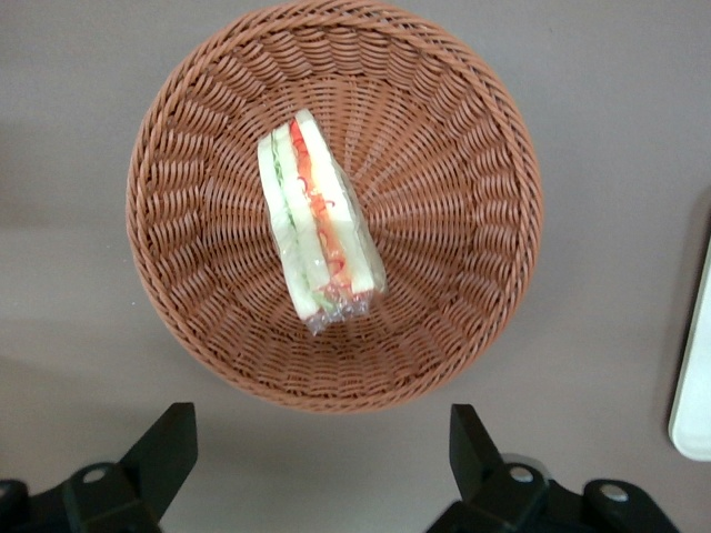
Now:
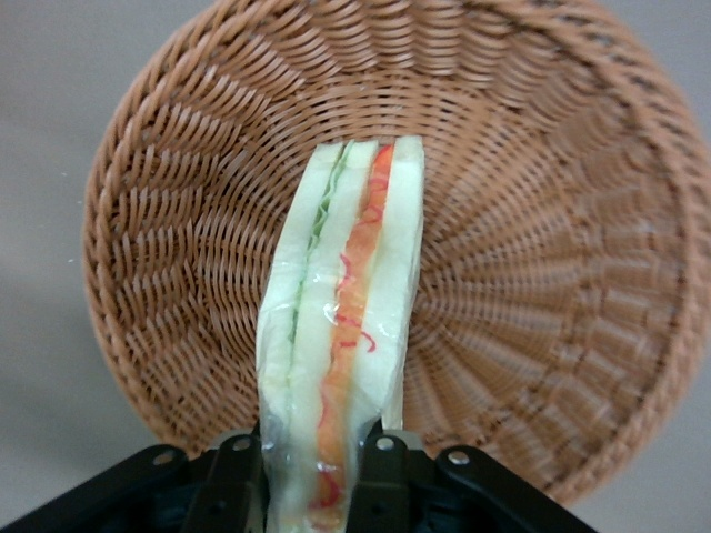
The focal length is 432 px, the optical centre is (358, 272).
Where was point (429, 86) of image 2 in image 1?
[303, 84]
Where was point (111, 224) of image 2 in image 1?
[152, 249]
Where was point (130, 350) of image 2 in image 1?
[194, 327]
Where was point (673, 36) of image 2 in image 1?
out of view
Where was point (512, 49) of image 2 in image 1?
[331, 42]
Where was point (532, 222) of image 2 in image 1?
[405, 136]
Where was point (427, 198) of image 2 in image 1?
[334, 152]
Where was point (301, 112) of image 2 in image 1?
[235, 137]
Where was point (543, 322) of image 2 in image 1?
[447, 197]
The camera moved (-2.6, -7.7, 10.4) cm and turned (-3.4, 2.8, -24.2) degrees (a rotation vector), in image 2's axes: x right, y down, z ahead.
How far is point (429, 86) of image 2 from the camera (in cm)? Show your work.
In image 1: (303, 84)
Lens distortion: small
With the camera's turn undone = (303, 84) rotated by (3.4, -2.8, 24.2) degrees = (370, 42)
Disparity in x = 370 - 429 = -59 px
Pixels from centre = 370 - 358 = 12 px
Depth = (focal length * move right - pixels from centre * move ahead) / disparity = (432 * (-2.6) - 12 * 10.4) / (-59) = (-1123.2 - 124.8) / (-59) = -1248 / (-59) = 21.2 cm
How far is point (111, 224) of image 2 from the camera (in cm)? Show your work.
In image 1: (152, 249)
Lens distortion: small
With the camera's turn undone = (152, 249) rotated by (3.4, -2.8, 24.2) degrees = (158, 133)
Disparity in y = 133 - 224 = -91 px
Pixels from centre = 133 - 272 = -139 px
Depth = (focal length * move down - pixels from centre * move ahead) / disparity = (432 * (-7.7) - (-139) * 10.4) / (-91) = (-3326.4 - (-1445.6)) / (-91) = -1880.8 / (-91) = 20.7 cm
